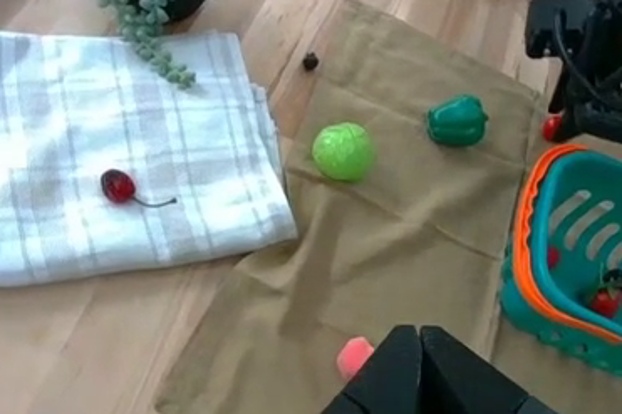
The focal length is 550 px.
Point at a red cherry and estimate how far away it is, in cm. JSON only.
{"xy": [118, 186], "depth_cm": 37.6}
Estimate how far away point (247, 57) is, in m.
0.49
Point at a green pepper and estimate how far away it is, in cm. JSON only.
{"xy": [458, 119], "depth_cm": 50.5}
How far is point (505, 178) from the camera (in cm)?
53.9
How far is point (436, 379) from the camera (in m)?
0.08
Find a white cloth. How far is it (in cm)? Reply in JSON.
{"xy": [29, 111], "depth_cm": 38.3}
